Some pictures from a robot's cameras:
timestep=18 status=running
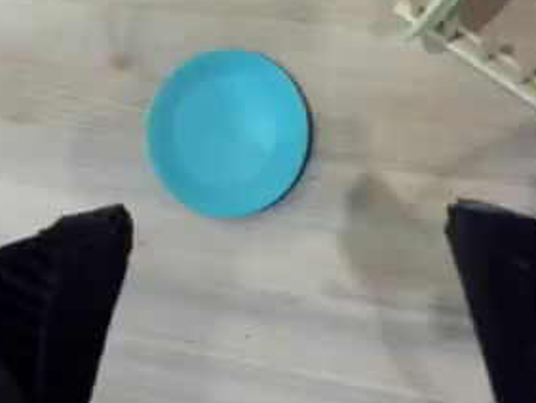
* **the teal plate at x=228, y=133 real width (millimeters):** 115
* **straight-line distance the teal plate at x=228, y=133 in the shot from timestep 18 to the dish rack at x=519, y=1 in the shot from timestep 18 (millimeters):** 206
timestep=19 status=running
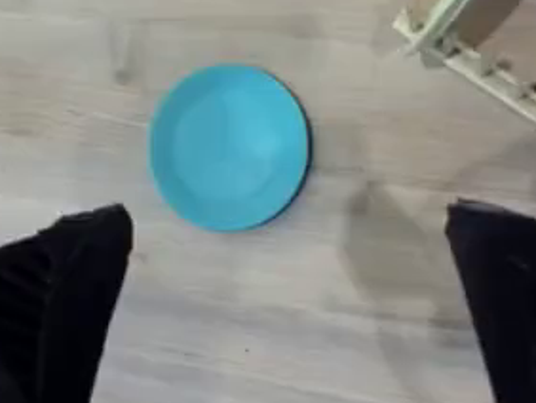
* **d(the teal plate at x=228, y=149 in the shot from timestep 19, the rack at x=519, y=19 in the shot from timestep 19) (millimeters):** 207
